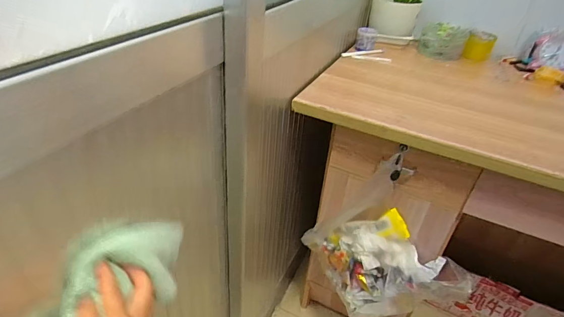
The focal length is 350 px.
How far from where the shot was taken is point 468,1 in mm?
1032

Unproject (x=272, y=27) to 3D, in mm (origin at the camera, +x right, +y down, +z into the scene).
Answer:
(-13, -189, 506)

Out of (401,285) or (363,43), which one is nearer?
(401,285)

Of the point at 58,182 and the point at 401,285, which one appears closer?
the point at 58,182

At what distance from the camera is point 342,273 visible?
0.79 m

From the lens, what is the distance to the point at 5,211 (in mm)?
292

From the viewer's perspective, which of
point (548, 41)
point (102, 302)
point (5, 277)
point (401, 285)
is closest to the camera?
point (5, 277)

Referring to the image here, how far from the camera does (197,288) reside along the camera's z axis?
2.081 feet

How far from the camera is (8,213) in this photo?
0.29 meters

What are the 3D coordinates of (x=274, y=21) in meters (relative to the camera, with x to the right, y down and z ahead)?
(-0.010, -0.195, 0.504)

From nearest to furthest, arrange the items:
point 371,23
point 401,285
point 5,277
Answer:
point 5,277, point 401,285, point 371,23

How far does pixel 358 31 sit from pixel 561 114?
1.697 ft

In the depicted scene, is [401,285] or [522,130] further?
[401,285]

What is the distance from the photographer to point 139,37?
0.34 meters

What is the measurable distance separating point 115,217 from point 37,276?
0.09 meters

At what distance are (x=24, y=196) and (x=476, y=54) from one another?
1.05 meters

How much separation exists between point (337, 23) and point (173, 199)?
0.58 m

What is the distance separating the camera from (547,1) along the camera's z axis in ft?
3.08

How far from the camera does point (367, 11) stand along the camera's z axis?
1008mm

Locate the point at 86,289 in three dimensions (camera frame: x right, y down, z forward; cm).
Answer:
(-20.1, 13.5, 36.2)

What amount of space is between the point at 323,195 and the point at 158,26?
1.793ft

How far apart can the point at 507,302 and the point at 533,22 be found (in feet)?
2.58

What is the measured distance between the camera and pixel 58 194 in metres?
0.33
